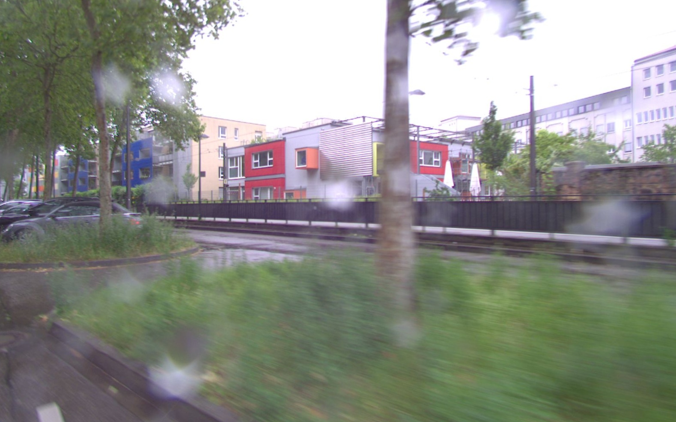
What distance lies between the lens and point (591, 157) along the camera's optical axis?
23.1 meters

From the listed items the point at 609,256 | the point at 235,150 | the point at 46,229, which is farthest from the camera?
the point at 235,150

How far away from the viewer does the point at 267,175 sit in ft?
138

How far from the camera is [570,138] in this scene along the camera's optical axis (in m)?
25.0

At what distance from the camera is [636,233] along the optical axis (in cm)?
906

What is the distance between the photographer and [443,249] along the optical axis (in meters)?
11.6

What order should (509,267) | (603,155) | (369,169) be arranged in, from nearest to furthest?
(509,267) → (603,155) → (369,169)

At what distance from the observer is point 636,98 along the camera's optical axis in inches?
2761

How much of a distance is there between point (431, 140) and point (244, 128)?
28745mm

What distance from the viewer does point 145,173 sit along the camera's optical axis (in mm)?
62071

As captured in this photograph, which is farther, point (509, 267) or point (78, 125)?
point (78, 125)

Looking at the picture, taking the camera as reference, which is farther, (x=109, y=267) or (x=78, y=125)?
(x=78, y=125)

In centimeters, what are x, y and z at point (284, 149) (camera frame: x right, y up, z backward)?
(-510, 575, -4029)

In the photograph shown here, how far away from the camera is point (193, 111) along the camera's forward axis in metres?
32.9

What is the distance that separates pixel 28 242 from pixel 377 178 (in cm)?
3060

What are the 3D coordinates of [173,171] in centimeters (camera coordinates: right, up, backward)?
(-2131, 502, -5386)

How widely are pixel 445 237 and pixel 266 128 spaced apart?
54965mm

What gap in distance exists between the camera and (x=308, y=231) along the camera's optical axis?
16.2 meters

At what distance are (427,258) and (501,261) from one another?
6.55 metres

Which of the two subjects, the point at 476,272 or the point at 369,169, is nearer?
the point at 476,272

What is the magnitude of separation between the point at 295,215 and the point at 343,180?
20.0m

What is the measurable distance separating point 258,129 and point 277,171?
955 inches

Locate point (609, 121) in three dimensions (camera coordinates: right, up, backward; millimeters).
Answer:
(45409, 14722, -74594)
